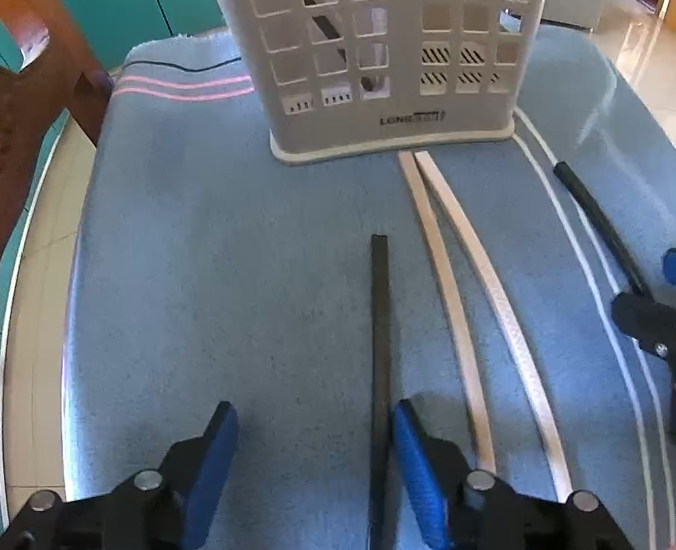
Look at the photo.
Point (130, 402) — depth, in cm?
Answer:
Somewhere near 11.8 centimeters.
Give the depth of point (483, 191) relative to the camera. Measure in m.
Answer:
Somewhere near 0.164 meters.
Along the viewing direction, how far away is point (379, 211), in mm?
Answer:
Roughly 163 millimeters from the viewpoint.
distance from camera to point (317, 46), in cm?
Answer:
Somewhere near 12.8 centimeters.
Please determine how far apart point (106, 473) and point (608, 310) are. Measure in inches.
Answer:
Somewhere around 8.3 inches.
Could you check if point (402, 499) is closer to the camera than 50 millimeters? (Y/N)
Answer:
N.
